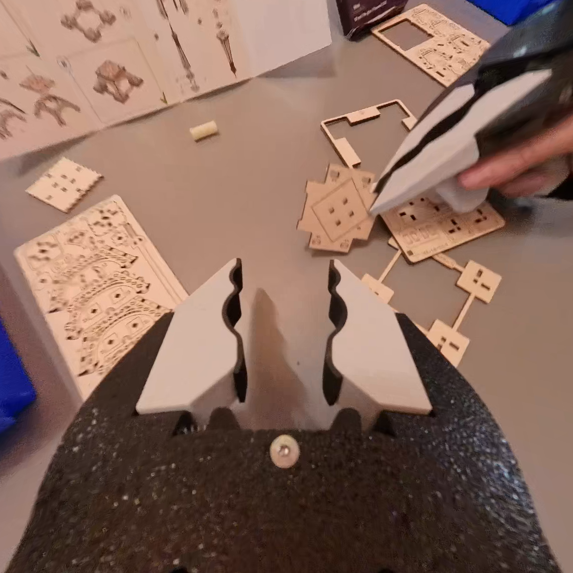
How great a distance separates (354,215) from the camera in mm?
175

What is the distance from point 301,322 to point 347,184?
0.101m

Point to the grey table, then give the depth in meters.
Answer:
(248,186), 0.218 meters

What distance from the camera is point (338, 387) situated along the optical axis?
0.072 m

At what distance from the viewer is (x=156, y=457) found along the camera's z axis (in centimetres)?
4.9

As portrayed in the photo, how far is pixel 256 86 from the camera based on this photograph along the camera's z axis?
10.31 inches

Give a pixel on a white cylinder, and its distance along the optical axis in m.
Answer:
(203, 130), 0.232 m

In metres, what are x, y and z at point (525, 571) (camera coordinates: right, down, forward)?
(0.038, 0.046, 0.038)

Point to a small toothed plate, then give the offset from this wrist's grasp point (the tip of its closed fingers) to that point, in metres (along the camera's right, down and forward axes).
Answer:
[63, 184], offset (-0.201, -0.078, 0.065)

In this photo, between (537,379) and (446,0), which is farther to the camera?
(446,0)

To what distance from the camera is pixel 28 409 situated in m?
0.159

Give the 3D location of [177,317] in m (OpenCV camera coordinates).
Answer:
(-0.041, 0.012, 0.090)

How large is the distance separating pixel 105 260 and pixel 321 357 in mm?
185

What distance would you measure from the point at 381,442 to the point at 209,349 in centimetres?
5.4

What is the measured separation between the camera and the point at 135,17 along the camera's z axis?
213mm

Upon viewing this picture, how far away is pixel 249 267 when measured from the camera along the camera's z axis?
0.629 feet

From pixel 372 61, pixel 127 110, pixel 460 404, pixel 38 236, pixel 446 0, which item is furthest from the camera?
pixel 446 0

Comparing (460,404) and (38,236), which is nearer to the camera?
(460,404)

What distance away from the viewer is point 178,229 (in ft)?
0.669

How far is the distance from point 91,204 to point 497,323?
1.126ft
